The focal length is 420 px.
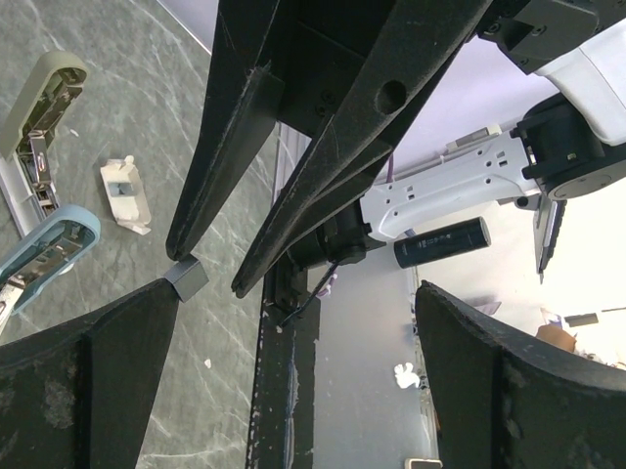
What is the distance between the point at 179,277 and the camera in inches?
5.67

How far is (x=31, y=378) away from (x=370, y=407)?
696 millimetres

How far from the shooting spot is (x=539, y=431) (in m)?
0.07

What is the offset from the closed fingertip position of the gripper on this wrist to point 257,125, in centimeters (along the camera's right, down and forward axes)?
(-1.3, -5.7, 0.2)

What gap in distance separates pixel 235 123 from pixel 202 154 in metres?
0.01

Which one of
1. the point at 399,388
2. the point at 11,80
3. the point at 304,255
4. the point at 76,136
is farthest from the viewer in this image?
the point at 399,388

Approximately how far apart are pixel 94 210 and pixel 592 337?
2.80 m

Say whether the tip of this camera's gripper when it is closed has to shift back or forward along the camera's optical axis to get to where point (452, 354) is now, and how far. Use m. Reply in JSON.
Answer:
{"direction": "back", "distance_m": 0.040}

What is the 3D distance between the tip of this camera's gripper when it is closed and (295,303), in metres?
0.46

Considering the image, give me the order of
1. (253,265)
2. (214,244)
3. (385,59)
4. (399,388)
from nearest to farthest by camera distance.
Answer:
(385,59), (253,265), (214,244), (399,388)

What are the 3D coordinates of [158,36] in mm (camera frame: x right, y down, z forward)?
(-196, -252, 534)

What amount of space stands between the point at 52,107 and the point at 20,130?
2.9cm

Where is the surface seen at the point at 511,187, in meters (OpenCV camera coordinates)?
(0.205, -0.049, 0.436)

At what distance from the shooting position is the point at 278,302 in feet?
1.86

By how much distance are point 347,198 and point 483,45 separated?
0.62m

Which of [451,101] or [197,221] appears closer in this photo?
[197,221]

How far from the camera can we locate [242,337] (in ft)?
1.65

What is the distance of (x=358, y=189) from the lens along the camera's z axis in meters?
0.17

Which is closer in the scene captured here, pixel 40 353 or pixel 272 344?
pixel 40 353

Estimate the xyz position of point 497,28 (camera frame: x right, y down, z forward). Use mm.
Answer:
(88, -99, 201)

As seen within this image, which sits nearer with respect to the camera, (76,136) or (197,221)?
(197,221)

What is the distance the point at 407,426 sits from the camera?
0.80 meters

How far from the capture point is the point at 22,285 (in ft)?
0.90

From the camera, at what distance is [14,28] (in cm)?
37.5

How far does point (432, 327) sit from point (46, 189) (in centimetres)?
32.6

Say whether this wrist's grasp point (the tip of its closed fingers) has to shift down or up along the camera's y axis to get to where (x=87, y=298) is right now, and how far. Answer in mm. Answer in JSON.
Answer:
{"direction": "down", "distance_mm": 37}

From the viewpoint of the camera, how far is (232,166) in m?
0.14
